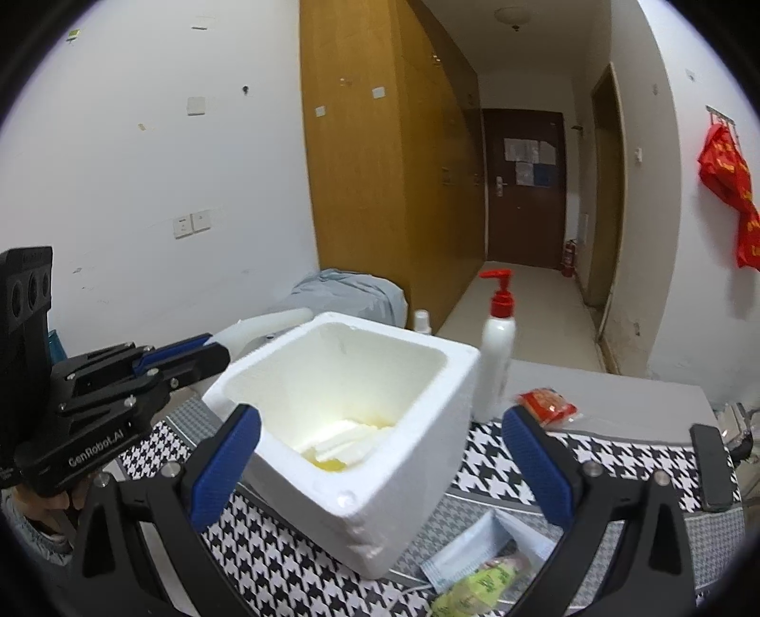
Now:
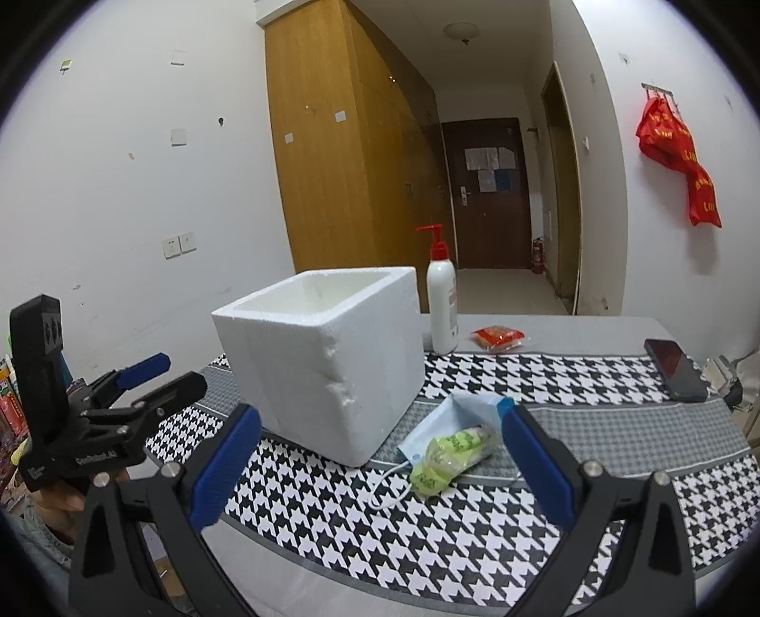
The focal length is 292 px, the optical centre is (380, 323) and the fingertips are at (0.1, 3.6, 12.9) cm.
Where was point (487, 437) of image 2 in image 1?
[522, 569]
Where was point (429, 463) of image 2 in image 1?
[456, 604]
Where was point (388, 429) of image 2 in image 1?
[413, 536]
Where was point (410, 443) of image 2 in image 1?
[437, 566]
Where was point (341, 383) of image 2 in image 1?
[367, 544]
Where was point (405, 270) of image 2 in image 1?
[467, 357]
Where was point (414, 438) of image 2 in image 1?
[443, 562]
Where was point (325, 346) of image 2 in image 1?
[351, 527]
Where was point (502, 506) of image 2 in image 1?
out of view
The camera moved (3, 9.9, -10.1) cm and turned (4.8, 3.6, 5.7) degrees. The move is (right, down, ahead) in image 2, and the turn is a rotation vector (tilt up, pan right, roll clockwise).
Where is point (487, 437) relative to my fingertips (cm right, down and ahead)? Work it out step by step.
Same point in image 1: (522, 569)
Lens distortion: too large to triangulate
Depth ≈ 24.7 cm
Right of the camera ≈ 10.1 cm
Down from the camera ≈ 10.7 cm
From the fingertips = (right, down, depth) - fingertips = (10.1, 10.7, 24.7) - (0.1, 3.6, 12.9) = (10.0, 7.1, 11.8) cm
Between the fingers? no
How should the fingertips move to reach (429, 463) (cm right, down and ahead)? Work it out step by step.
Same point in image 1: (456, 604)
Lens distortion: too large to triangulate
Depth ≈ 22.3 cm
Right of the camera ≈ 4.1 cm
Down from the camera ≈ 11.8 cm
From the fingertips = (right, down, depth) - fingertips = (4.1, 11.8, 22.3) - (0.1, 3.6, 12.9) = (4.0, 8.2, 9.4) cm
Between the fingers? no
